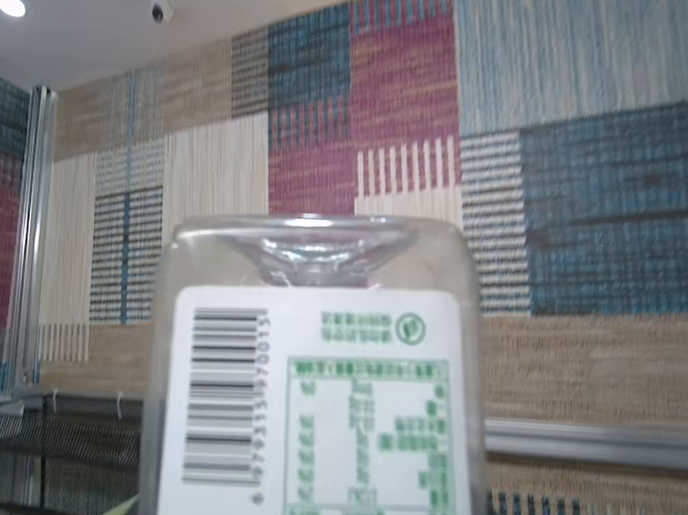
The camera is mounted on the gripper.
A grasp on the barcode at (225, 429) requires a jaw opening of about 13 millimeters.
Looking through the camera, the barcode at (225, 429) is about 74 millimeters away.
